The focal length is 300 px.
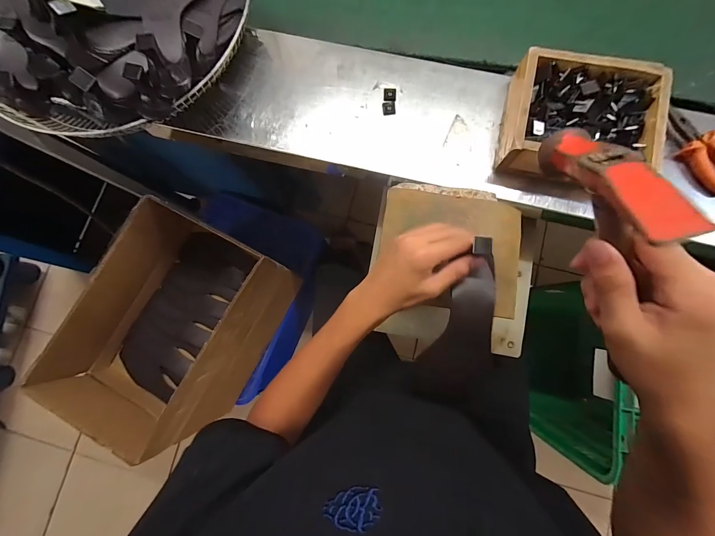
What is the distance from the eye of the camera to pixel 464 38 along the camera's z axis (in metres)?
0.508

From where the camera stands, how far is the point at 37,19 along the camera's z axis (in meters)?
0.415

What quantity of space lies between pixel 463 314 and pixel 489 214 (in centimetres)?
15.2

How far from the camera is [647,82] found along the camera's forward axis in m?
0.396

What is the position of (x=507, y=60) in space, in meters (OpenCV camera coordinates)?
(0.250, -0.346, 0.503)

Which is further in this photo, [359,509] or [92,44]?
[92,44]

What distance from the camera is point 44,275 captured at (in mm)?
1421

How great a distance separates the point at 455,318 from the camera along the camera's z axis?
339 millimetres

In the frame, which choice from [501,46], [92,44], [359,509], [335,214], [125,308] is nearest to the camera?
[359,509]

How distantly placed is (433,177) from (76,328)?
0.805 metres

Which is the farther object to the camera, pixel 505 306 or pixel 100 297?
pixel 100 297

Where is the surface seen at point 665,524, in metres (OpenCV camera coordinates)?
(0.256, 0.213, 0.250)

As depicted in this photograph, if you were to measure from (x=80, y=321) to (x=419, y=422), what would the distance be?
2.446 feet

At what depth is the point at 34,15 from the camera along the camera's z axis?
1.345ft

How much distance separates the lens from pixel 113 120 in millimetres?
402

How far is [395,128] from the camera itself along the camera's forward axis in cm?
46.4

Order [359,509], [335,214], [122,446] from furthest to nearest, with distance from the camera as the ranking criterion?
[335,214]
[122,446]
[359,509]

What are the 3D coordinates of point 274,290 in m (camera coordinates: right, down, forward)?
(-0.206, 0.057, 0.753)

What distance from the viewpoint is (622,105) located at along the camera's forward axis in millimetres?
404

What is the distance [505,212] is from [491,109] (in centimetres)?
17.4

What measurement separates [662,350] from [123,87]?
23.42 inches

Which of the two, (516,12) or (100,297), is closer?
(516,12)

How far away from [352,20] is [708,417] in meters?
0.667
